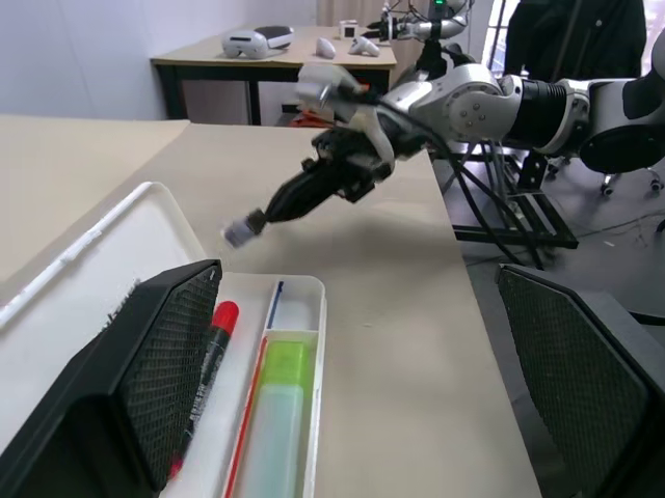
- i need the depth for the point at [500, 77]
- 357 mm
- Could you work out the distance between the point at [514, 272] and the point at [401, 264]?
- 253 mm
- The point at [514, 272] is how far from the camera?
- 99 mm
